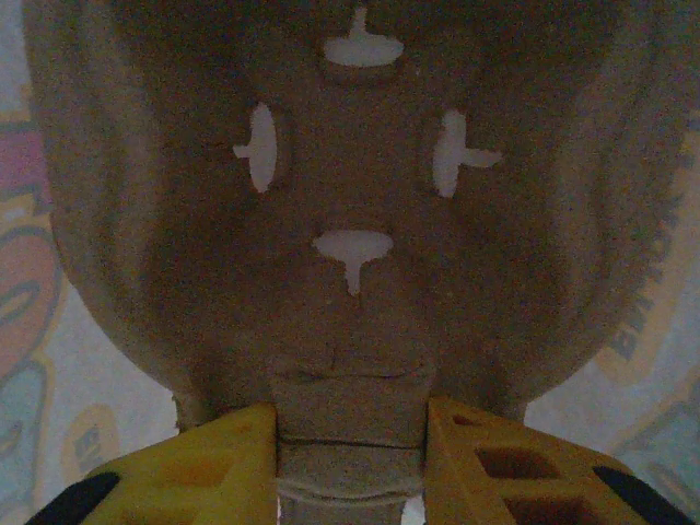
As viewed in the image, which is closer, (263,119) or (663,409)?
(263,119)

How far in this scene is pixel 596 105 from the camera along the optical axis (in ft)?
0.268

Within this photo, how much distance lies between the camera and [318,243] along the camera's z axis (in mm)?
119

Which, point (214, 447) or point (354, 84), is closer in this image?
point (214, 447)

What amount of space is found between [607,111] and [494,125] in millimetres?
24

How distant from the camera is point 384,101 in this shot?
10.9 cm

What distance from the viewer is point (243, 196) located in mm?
109

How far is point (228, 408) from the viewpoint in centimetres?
9.1

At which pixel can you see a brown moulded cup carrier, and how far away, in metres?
(350, 252), 0.119 metres

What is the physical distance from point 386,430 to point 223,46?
0.288 ft

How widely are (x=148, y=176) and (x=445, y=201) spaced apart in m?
0.073

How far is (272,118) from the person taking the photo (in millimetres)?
109

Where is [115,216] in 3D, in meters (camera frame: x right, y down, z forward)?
(-0.045, -0.009, 0.084)

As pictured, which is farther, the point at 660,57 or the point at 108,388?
the point at 108,388

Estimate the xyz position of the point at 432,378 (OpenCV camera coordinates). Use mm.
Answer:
(18, 23, 86)

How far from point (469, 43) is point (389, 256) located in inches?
2.15

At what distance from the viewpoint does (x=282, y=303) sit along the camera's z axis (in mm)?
103

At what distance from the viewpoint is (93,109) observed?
0.079 metres
